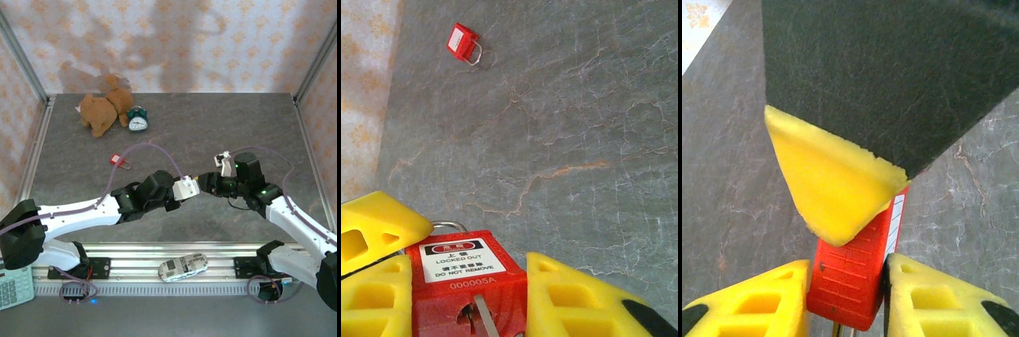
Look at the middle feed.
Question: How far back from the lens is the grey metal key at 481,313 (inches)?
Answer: 2.9 in

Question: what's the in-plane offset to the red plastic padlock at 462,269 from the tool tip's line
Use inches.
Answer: Left by 0.1 in / up by 0.2 in

